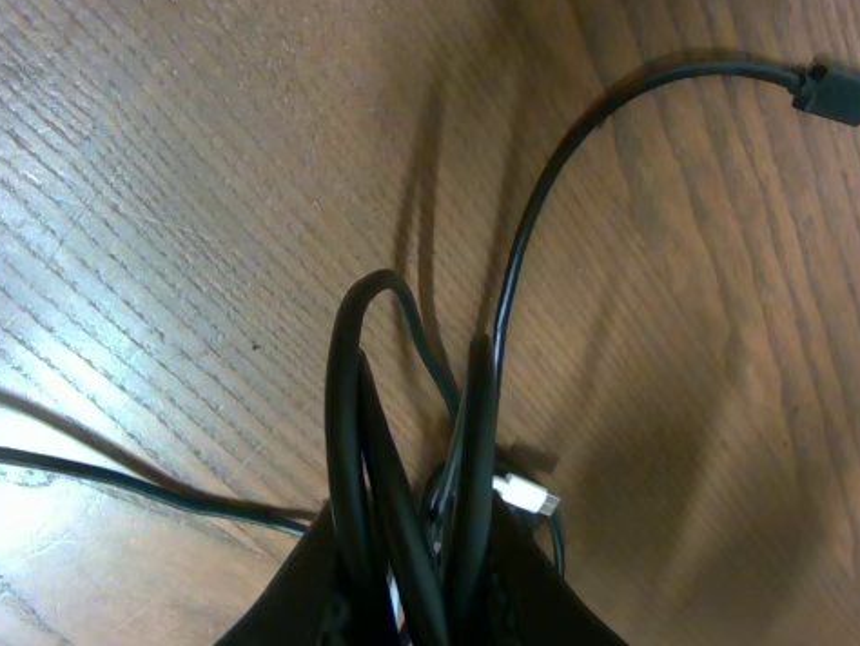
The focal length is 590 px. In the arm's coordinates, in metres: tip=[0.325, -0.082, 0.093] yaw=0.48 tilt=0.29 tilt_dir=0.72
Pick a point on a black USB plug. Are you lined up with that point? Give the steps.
Black USB plug: pixel (840, 93)
Where the gripper would land: (322, 307)
Gap right in the image ≈ 0.181 m
Gap up in the image ≈ 0.065 m
Image right, in the arm's axes = (cos(yaw), sin(yaw)) = (cos(0.48), sin(0.48)) = (0.887, 0.462)
Image up, in the arm's axes = (-sin(yaw), cos(yaw)) = (-0.462, 0.887)
Move = gap right × image right + gap up × image up = 0.181 × (0.887, 0.462) + 0.065 × (-0.462, 0.887) = (0.131, 0.141) m
Goal = tip + move = (0.325, -0.082) + (0.131, 0.141) = (0.456, 0.059) m
Distance to move = √(0.131² + 0.141²) = 0.192 m
Lined up (within 0.02 m)? 0.192 ≥ 0.02, so no
